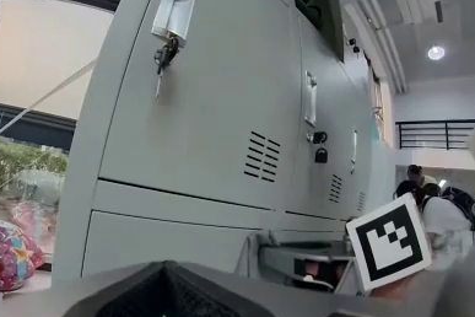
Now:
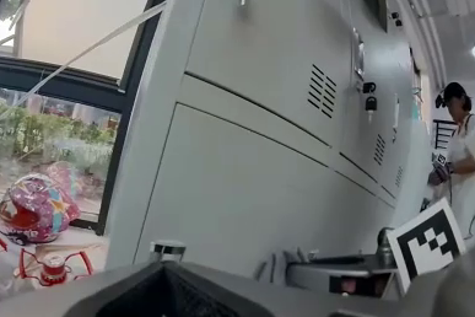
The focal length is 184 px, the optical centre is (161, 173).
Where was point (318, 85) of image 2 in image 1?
[258, 152]
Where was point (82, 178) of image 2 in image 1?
[48, 218]
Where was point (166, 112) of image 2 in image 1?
[83, 220]
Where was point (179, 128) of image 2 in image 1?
[98, 233]
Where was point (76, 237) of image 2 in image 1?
[45, 282]
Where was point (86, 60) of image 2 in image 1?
[47, 104]
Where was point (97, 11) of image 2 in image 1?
[59, 49]
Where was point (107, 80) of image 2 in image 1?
[67, 122]
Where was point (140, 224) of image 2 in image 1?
hidden
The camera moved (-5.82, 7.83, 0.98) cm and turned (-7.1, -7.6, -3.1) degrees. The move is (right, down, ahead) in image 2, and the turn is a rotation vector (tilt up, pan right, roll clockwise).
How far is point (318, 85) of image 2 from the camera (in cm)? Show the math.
Same point in image 1: (258, 152)
Lens distortion: too large to triangulate
Estimated depth ≈ 20.3 cm
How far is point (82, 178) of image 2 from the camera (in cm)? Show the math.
Same point in image 1: (48, 218)
Lens distortion: too large to triangulate
Estimated depth ≈ 99.0 cm
